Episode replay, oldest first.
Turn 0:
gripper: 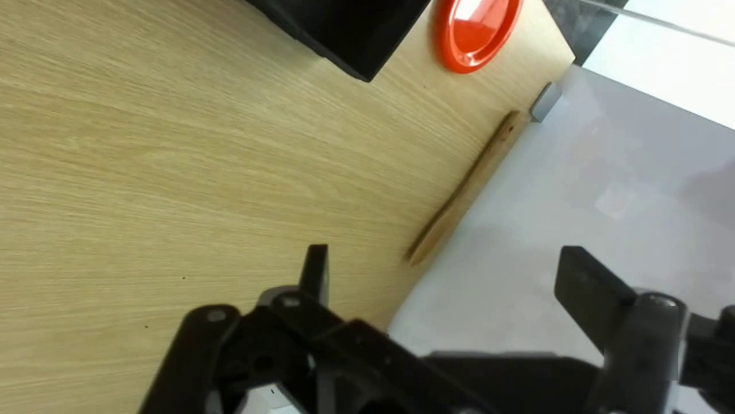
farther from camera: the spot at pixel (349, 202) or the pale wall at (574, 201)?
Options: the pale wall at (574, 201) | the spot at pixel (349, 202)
the pale wall at (574, 201)
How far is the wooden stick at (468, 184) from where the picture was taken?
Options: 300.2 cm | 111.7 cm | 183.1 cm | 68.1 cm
68.1 cm
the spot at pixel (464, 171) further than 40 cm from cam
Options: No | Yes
Yes
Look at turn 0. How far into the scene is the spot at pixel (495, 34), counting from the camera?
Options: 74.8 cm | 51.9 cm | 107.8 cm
51.9 cm
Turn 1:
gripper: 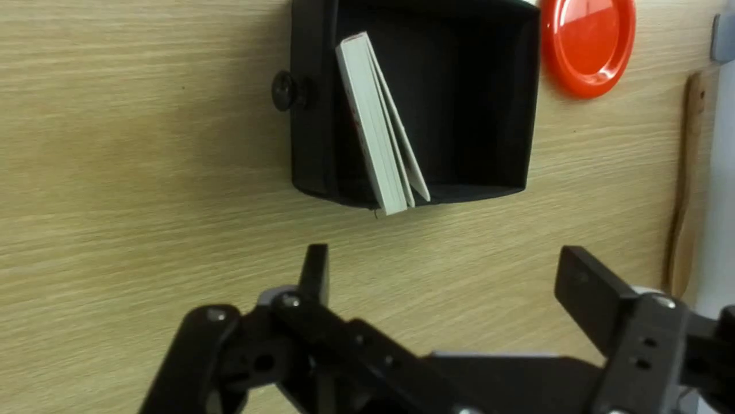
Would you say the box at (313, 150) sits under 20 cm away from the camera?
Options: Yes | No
No
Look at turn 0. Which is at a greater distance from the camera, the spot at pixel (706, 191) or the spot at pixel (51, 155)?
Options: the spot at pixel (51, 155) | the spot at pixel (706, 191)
the spot at pixel (706, 191)
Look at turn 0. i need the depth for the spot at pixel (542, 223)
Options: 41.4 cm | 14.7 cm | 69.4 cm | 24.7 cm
69.4 cm
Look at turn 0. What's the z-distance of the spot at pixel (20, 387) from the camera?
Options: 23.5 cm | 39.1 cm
39.1 cm
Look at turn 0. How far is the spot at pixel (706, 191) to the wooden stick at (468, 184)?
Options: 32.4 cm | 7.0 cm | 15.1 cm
32.4 cm
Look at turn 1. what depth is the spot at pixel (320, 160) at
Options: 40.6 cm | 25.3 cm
25.3 cm
